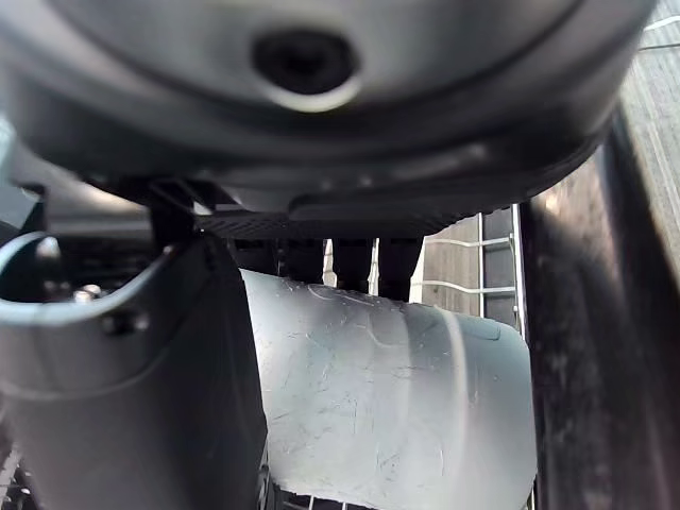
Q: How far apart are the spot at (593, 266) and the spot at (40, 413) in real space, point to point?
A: Approximately 134 mm.
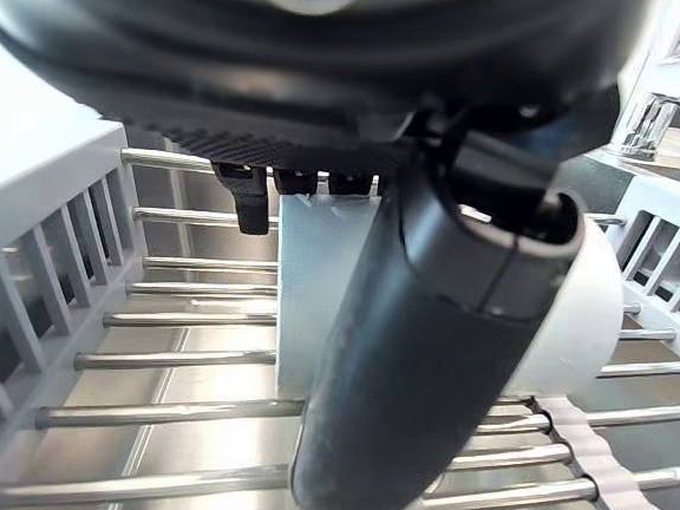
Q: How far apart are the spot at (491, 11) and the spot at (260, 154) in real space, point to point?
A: Approximately 46 mm.
